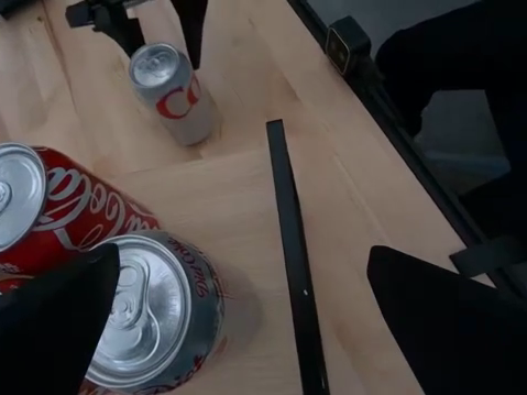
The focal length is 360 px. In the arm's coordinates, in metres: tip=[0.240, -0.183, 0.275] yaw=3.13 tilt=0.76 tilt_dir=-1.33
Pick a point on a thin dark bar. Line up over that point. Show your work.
Thin dark bar: pixel (304, 309)
Going straight down, the gripper lands at: (280, 305)
Gap right in the image ~ 0.015 m
Gap up in the image ~ -0.006 m
Image right, in the arm's axes = (cos(yaw), sin(yaw)) = (cos(3.13), sin(3.13)) = (-1.000, 0.012)
Image up, in the arm's axes = (-sin(yaw), cos(yaw)) = (-0.012, -1.000)
Move = gap right * image right + gap up * image up = 0.015 * (-1.000, 0.012) + (-0.006) * (-0.012, -1.000) = (-0.015, 0.006) m
Goal = tip + move = (0.240, -0.183) + (-0.015, 0.006) = (0.225, -0.177) m
Length of the move = sqrt((-0.015)**2 + 0.006**2) = 0.016 m
Lined up to begin with (within 0.02 m)? 0.016 < 0.02, so yes
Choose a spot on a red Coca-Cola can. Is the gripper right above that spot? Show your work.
Red Coca-Cola can: pixel (34, 209)
Going straight down, the gripper lands at: (280, 305)
Gap right in the image ~ -0.093 m
Gap up in the image ~ 0.031 m
Image right, in the arm's axes = (cos(yaw), sin(yaw)) = (cos(3.13), sin(3.13)) = (-1.000, 0.012)
Image up, in the arm's axes = (-sin(yaw), cos(yaw)) = (-0.012, -1.000)
Move = gap right * image right + gap up * image up = -0.093 * (-1.000, 0.012) + 0.031 * (-0.012, -1.000) = (0.093, -0.032) m
Goal = tip + move = (0.240, -0.183) + (0.093, -0.032) = (0.333, -0.215) m
Length of the move = sqrt(0.093**2 + (-0.032)**2) = 0.098 m
Lined up (within 0.02 m)? 0.098 >= 0.02, so no
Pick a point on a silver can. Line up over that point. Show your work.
Silver can: pixel (169, 89)
Going straight down, the gripper lands at: (280, 305)
Gap right in the image ~ -0.081 m
Gap up in the image ~ 0.182 m
Image right, in the arm's axes = (cos(yaw), sin(yaw)) = (cos(3.13), sin(3.13)) = (-1.000, 0.012)
Image up, in the arm's axes = (-sin(yaw), cos(yaw)) = (-0.012, -1.000)
Move = gap right * image right + gap up * image up = -0.081 * (-1.000, 0.012) + 0.182 * (-0.012, -1.000) = (0.079, -0.183) m
Goal = tip + move = (0.240, -0.183) + (0.079, -0.183) = (0.319, -0.366) m
Length of the move = sqrt(0.079**2 + (-0.183)**2) = 0.199 m
Lined up to begin with (within 0.02 m)? 0.199 >= 0.02, so no
